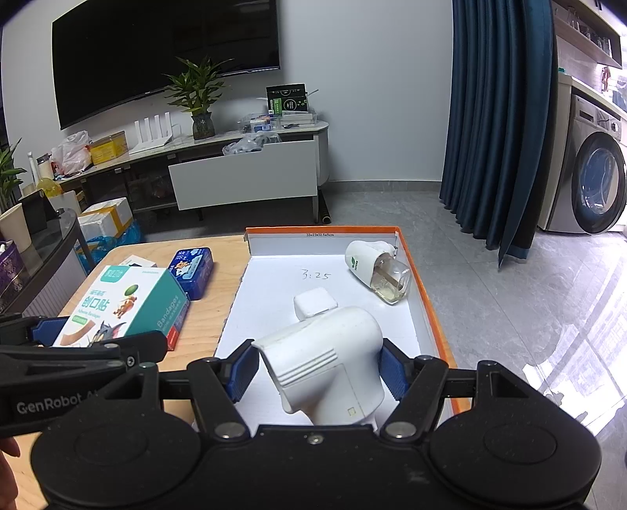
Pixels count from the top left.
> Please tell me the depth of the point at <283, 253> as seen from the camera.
43.6 centimeters or so.
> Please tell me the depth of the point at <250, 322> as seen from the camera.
33.5 centimeters or so.
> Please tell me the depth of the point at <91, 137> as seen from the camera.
122.4 centimeters or so.
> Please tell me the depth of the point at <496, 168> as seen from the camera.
97.7 centimeters or so.
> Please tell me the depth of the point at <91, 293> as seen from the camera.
15.5 centimeters or so.
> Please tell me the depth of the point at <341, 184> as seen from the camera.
161.7 centimeters or so.
